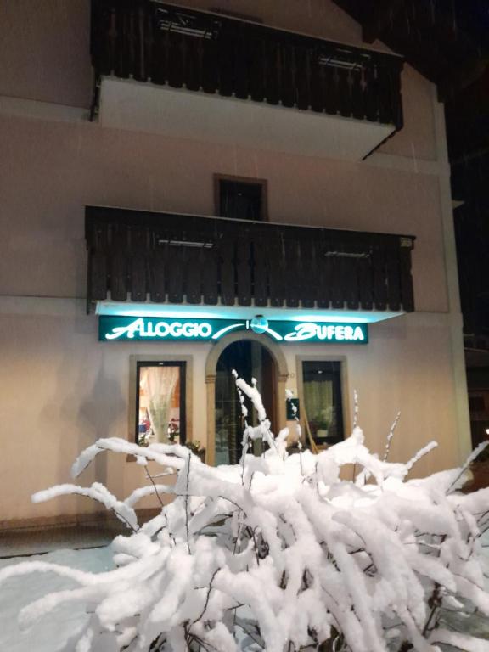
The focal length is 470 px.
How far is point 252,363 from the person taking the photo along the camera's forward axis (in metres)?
11.3

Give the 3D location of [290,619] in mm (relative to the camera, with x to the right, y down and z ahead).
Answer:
(148, 941, 1523)

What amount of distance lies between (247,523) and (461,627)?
11.2ft

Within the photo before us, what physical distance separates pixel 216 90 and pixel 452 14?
21.2 ft

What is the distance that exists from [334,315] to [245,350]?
2.94 m

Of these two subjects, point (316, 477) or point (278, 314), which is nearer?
point (316, 477)

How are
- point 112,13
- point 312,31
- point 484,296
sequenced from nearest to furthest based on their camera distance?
point 112,13 → point 312,31 → point 484,296

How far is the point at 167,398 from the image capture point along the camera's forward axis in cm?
886

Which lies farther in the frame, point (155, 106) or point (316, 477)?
point (155, 106)

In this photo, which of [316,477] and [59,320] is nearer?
[316,477]

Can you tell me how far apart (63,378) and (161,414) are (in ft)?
6.13

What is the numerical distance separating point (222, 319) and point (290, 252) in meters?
1.78

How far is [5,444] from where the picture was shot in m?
7.70

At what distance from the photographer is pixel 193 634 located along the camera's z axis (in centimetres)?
169

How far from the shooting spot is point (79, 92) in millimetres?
8688

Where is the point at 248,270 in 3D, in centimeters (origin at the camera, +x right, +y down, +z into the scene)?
(7, -98, 839)

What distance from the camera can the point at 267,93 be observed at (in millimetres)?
8617

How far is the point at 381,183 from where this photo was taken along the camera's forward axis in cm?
1060

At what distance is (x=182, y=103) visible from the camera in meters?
8.37

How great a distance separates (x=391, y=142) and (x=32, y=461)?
9858mm

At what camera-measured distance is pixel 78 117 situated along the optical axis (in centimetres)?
865

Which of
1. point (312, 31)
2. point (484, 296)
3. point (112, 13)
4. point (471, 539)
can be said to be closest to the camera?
point (471, 539)

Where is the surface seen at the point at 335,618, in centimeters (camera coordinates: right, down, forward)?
(32, 102, 166)
